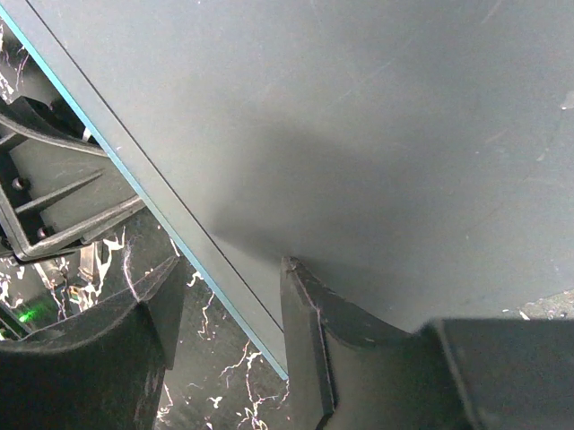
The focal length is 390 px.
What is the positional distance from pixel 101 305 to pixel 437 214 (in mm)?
101

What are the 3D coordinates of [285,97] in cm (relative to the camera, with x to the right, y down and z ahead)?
(-0.1, -3.9, 13.0)

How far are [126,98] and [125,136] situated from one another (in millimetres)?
16

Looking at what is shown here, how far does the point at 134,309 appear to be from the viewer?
8.7cm

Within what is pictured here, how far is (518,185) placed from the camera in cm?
11.6

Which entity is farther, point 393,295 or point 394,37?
point 393,295

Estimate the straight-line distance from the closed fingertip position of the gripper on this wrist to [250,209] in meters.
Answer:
0.02

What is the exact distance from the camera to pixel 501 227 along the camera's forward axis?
0.12 m

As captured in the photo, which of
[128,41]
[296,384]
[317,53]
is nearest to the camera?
[296,384]

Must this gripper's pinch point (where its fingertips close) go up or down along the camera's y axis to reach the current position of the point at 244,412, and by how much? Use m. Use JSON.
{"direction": "down", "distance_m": 0.124}

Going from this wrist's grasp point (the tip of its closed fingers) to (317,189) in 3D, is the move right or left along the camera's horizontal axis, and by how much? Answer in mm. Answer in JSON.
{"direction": "right", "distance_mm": 32}

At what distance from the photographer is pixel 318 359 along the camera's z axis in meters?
0.07

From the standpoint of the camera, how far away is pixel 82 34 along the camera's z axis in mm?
149

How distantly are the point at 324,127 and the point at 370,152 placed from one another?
0.02 m

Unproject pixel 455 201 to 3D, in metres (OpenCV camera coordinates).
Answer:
(0.051, -0.004, 0.123)

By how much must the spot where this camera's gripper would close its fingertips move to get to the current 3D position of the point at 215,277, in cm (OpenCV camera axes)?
(-1.0, 0.8, 2.1)

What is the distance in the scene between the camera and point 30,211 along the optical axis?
18.8cm

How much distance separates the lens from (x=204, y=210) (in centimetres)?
15.7

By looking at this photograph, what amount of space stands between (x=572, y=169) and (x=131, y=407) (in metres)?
0.12

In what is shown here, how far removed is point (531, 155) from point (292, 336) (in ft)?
0.27

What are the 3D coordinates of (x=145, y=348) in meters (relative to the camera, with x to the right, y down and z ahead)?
(-0.033, 0.032, 0.089)

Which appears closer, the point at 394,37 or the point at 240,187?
the point at 394,37

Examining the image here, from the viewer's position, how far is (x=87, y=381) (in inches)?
2.22

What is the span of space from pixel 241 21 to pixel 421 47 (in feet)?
0.18

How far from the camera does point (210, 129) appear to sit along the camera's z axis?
14.3 centimetres

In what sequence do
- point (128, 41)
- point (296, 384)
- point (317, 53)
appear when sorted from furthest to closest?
point (128, 41) → point (317, 53) → point (296, 384)
